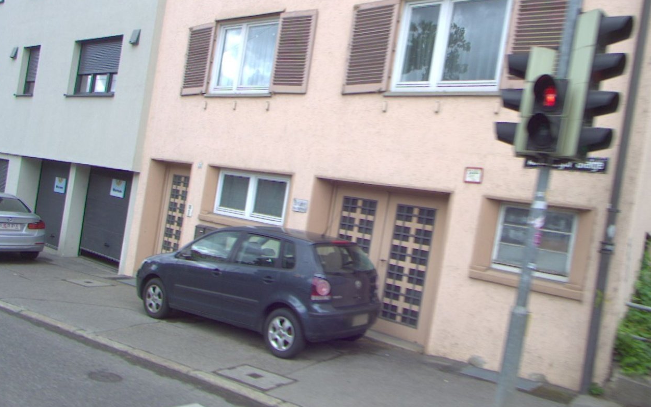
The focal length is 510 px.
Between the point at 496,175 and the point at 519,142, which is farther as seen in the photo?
the point at 496,175

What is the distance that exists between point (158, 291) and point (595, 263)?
19.2ft

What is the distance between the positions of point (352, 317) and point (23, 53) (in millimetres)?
14139

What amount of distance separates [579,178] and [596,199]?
32cm

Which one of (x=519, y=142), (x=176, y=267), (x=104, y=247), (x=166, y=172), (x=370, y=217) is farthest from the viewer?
(x=104, y=247)

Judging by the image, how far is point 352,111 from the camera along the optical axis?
811 centimetres

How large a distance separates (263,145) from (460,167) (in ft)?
12.7

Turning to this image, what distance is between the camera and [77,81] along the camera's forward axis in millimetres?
13904

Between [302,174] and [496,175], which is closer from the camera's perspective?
[496,175]

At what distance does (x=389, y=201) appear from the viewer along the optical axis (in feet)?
25.8

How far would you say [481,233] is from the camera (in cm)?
655

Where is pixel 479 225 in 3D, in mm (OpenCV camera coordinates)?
(2008, 269, 6556)

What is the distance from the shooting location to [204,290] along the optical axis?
22.8ft

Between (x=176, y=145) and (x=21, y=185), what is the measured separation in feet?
23.0

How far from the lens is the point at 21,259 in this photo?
11.8 meters

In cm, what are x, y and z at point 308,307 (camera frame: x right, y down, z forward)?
(-20, 117, 600)

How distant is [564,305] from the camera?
5.81 m

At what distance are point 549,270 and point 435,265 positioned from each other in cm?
166

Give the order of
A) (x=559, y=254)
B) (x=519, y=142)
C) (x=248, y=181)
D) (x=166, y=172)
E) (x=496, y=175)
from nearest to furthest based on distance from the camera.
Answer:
(x=519, y=142) < (x=559, y=254) < (x=496, y=175) < (x=248, y=181) < (x=166, y=172)

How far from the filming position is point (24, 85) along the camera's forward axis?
1580 cm

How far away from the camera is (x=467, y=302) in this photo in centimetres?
655

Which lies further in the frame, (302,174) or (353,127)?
(302,174)

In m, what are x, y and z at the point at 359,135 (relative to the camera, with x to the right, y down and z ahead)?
(0.52, -1.01, 8.00)
